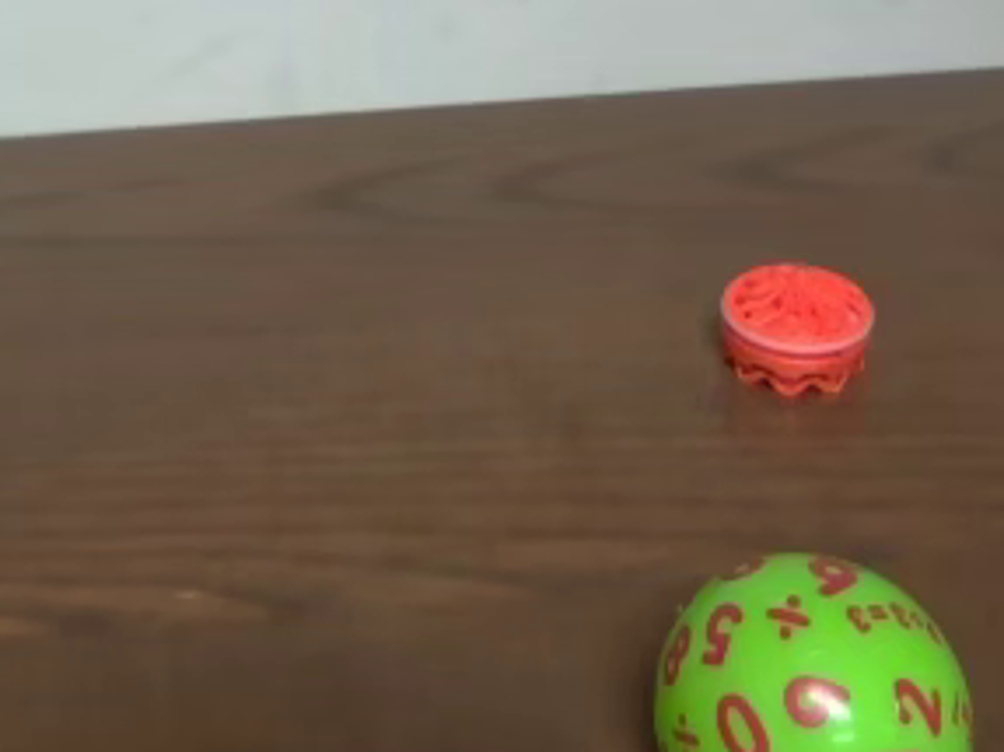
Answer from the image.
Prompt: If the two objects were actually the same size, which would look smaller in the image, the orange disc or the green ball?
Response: the orange disc

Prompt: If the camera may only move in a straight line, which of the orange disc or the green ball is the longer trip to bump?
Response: the orange disc

